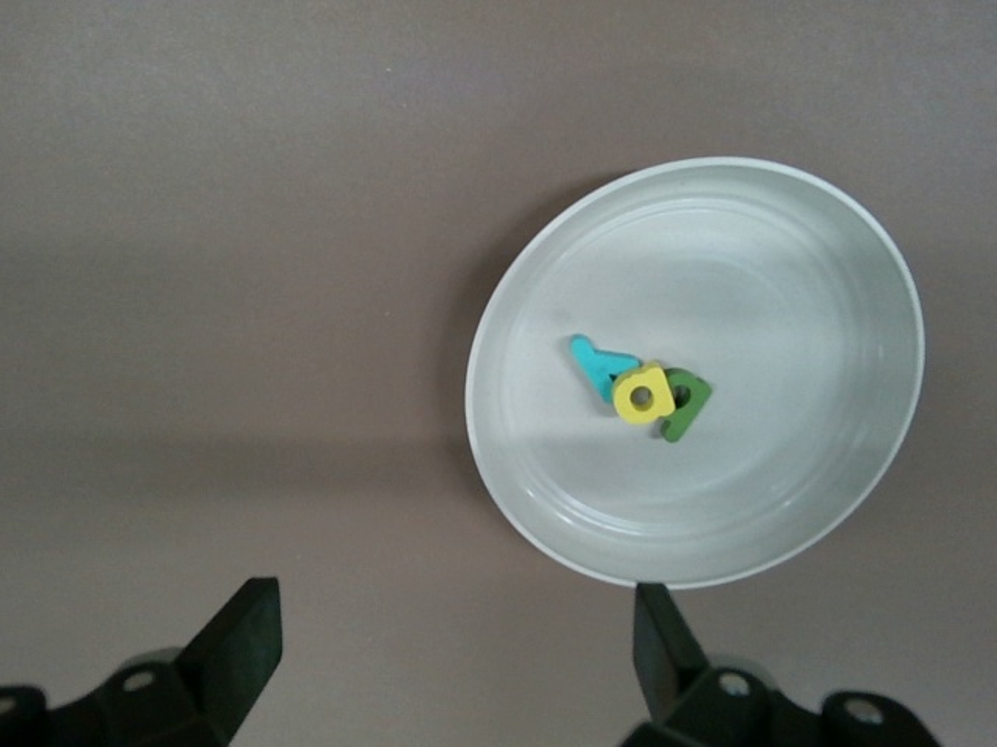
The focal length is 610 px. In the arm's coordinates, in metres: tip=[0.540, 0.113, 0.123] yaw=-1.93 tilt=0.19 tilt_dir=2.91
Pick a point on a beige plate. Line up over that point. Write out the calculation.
Beige plate: pixel (750, 251)
Where the gripper would land: (468, 443)
Gap right in the picture ≈ 0.122 m
Gap up in the picture ≈ 0.079 m
Picture right, in the arm's axes = (cos(yaw), sin(yaw)) = (cos(-1.93), sin(-1.93)) = (-0.352, -0.936)
Picture up, in the arm's axes = (-sin(yaw), cos(yaw)) = (0.936, -0.352)
Move = gap right × picture right + gap up × picture up = 0.122 × (-0.352, -0.936) + 0.079 × (0.936, -0.352) = (0.031, -0.142) m
Goal = tip + move = (0.540, 0.113) + (0.031, -0.142) = (0.571, -0.029) m
Length of the move = √(0.031² + (-0.142)²) = 0.145 m
Lined up before moving (within 0.02 m)? 0.145 ≥ 0.02, so no
